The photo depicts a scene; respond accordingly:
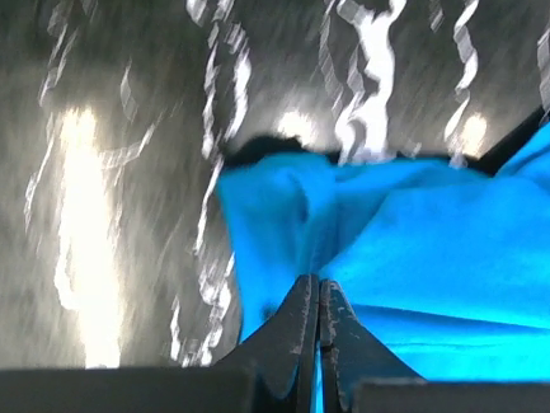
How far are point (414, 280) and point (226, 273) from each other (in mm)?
75

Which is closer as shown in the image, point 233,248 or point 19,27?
point 19,27

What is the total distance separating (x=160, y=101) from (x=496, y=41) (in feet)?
0.429

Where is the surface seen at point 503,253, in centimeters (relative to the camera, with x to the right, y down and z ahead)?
(8.6, 1.8, 17.8)

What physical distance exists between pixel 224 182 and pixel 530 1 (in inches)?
5.47

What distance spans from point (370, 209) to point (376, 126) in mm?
34

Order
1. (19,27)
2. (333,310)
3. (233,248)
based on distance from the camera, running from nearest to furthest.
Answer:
(333,310) → (19,27) → (233,248)

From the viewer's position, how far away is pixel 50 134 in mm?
178

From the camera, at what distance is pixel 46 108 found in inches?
6.92

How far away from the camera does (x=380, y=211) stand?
0.179 metres

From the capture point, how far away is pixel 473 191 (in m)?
0.184

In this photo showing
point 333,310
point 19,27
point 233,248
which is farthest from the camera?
point 233,248

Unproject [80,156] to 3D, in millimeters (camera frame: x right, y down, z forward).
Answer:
(-68, -17, 182)

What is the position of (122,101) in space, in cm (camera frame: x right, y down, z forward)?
(-5.2, -3.6, 17.8)

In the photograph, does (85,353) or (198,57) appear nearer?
(198,57)

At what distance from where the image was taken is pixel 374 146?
0.196m

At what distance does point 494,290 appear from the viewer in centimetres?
17.8

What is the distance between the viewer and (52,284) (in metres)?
0.195

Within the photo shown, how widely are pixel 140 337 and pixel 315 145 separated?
0.347 ft

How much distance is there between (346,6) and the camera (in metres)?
0.179

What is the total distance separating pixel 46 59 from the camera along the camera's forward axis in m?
0.171

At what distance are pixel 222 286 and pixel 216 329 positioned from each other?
20mm

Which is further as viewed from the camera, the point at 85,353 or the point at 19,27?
the point at 85,353
